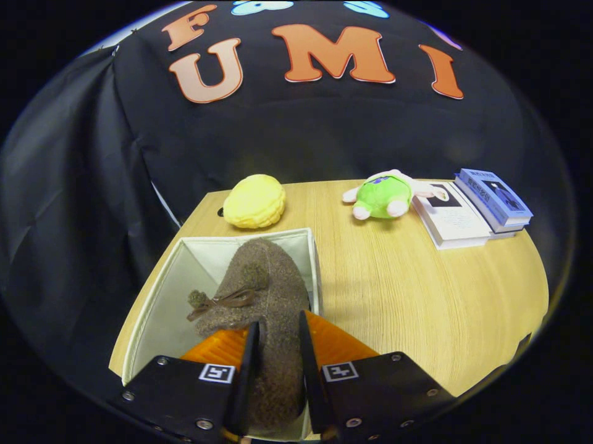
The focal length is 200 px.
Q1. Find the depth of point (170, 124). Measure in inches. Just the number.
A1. 25

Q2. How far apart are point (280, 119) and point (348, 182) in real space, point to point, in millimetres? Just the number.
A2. 337

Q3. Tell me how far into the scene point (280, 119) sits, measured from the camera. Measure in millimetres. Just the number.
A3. 618

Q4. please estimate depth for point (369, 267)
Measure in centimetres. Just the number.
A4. 38

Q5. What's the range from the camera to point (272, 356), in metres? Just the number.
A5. 0.09

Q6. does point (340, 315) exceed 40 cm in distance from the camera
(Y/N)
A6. N

